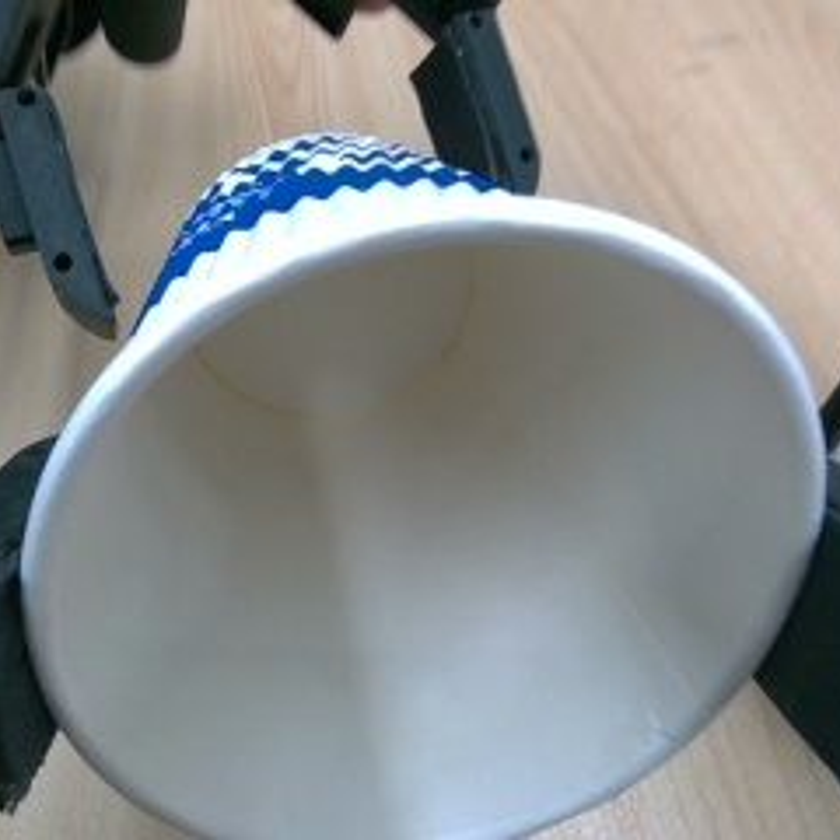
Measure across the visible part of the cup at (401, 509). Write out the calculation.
True size ≈ 7.0 cm
Edge pixels: (33, 509), (820, 509)
Apparent size = 820 - 33 = 787 px
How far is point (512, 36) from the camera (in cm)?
34.8
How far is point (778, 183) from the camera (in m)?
0.28
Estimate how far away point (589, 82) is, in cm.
32.3
